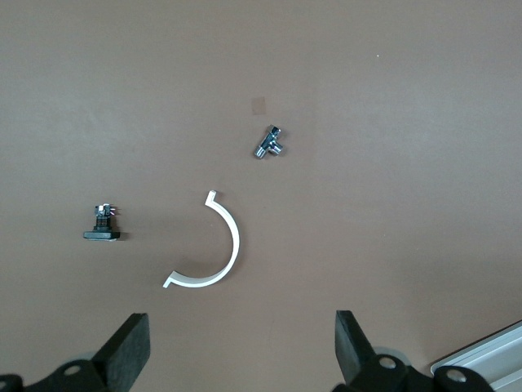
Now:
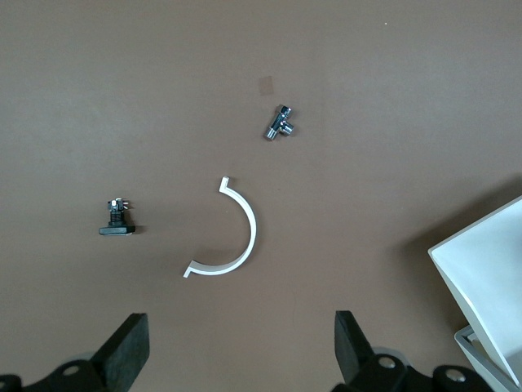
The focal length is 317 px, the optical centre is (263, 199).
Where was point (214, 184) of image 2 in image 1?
[200, 197]
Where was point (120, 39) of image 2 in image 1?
[122, 51]
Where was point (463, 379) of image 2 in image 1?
on the gripper
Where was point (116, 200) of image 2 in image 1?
[103, 205]
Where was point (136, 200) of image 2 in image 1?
[123, 207]
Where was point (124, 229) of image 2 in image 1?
[108, 235]
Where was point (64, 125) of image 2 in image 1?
[60, 128]
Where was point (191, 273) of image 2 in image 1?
[171, 283]
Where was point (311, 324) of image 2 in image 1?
[287, 345]
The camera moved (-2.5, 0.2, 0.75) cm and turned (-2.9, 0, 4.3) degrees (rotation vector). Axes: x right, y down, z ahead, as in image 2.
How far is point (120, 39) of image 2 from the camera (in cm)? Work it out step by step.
In image 1: (122, 51)
Lens distortion: small
With the camera's turn undone = (122, 51) rotated by (2.9, 0, -4.3) degrees = (107, 42)
Shift in x = 107 - 120 = -13 px
Pixels from centre = 107 - 263 = -156 px
Depth = (focal length · move right - pixels from centre · move ahead) / shift = (317 · (-2.5) - (-156) · 0.75) / (-13) = (-792.5 - (-117)) / (-13) = -675.5 / (-13) = 52.0 cm
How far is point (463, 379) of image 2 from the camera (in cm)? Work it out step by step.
In image 1: it moves with the camera, so can't triangulate
Depth ≈ 9.2 cm
